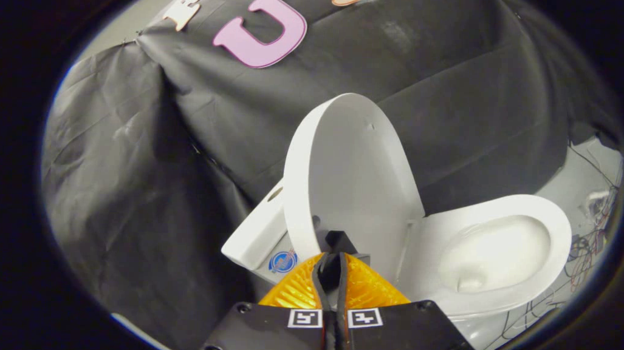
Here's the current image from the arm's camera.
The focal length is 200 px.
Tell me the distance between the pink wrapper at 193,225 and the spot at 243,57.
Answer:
I can't tell, because I don't see any pink wrapper.
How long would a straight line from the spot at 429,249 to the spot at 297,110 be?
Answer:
Approximately 59.4 cm
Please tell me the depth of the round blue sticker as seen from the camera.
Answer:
Approximately 27.8 cm
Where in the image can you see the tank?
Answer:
254,236
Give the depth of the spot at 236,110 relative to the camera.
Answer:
Approximately 66.6 cm
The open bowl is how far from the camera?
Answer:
Approximately 27.5 cm
